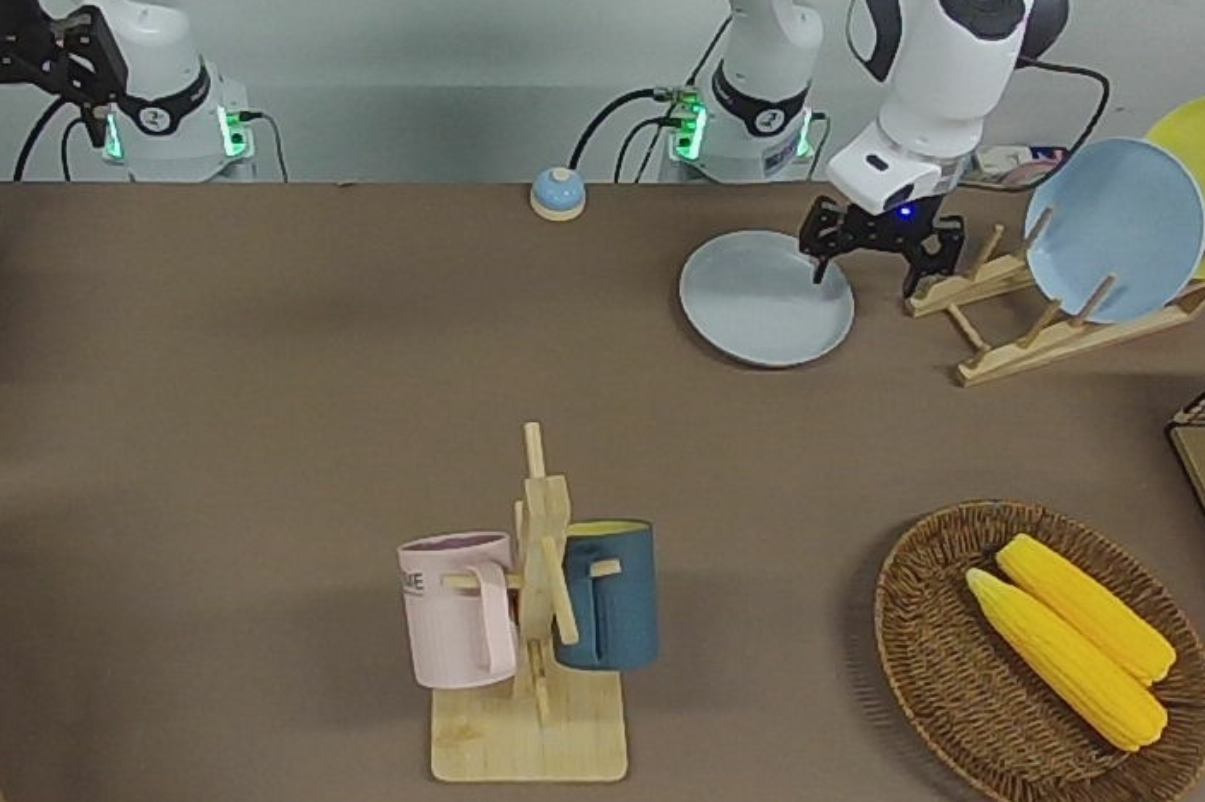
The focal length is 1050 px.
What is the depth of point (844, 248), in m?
1.07
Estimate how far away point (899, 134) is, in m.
0.93
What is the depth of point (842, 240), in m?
1.08
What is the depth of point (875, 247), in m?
1.06
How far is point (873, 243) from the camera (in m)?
1.06
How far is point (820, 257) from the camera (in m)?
1.09
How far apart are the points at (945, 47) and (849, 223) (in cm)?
22.7
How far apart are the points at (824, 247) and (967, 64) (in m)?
0.27
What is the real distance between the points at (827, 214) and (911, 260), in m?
0.10
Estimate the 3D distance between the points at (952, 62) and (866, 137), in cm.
11.8
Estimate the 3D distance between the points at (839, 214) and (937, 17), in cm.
23.5
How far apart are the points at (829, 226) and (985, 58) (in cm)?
24.0
